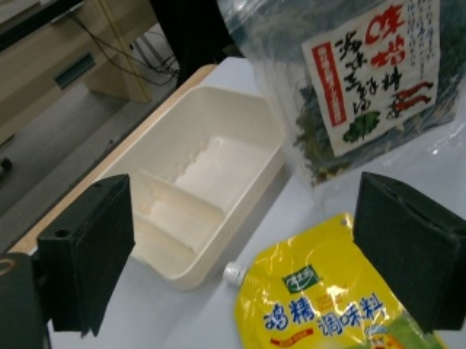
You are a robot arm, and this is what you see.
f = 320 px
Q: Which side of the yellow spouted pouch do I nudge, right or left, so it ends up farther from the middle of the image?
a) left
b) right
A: a
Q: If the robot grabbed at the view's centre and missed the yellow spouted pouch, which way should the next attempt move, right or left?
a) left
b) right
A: b
